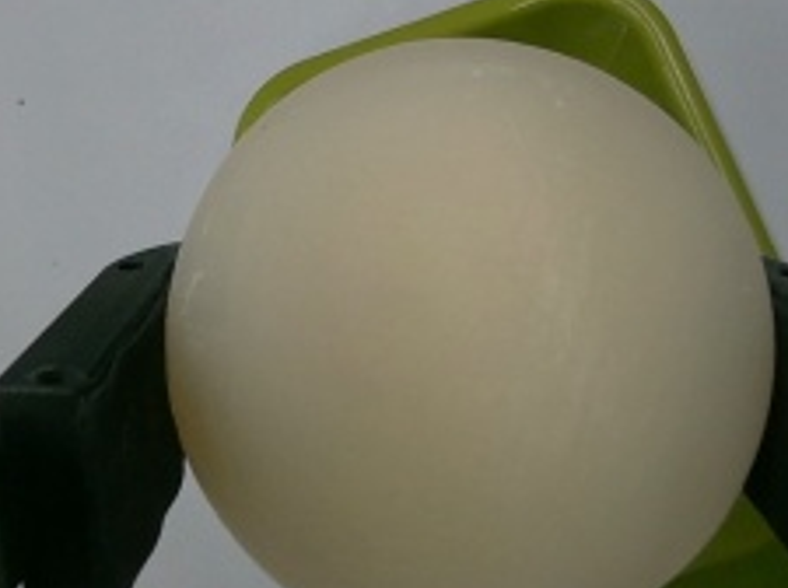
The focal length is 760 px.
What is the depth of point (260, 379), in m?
0.074
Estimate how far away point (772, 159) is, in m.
0.178
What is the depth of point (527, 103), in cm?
7.3
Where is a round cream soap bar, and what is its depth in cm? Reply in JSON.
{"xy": [471, 306], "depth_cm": 7.0}
